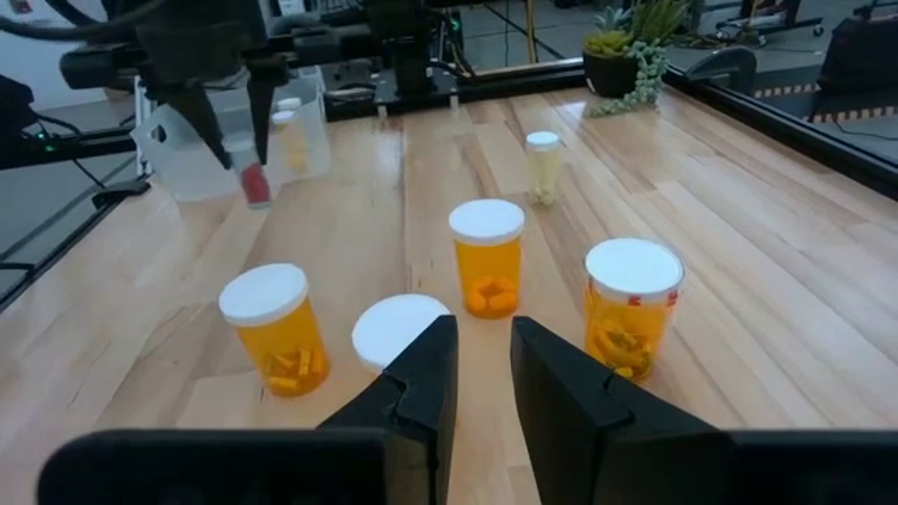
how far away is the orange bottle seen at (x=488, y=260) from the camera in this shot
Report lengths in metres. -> Looks like 0.271 m.
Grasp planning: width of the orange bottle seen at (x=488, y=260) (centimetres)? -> Approximately 3.9 cm.
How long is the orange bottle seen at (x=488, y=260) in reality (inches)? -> Around 3.0 in, longest side.
